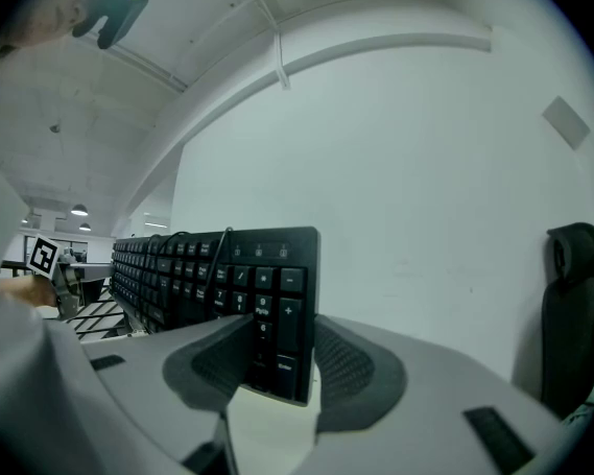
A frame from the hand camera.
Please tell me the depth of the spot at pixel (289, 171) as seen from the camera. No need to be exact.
568 millimeters.
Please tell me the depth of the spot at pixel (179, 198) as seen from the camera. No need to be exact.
944 millimeters.
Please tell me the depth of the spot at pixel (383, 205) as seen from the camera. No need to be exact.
422 millimeters.
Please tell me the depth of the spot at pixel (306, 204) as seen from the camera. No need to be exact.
526 millimeters.
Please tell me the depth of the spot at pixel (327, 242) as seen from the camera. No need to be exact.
482 millimeters.
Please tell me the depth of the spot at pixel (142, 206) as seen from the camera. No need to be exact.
3047 millimeters.
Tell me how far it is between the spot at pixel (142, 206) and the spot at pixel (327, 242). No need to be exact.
4953 millimeters.
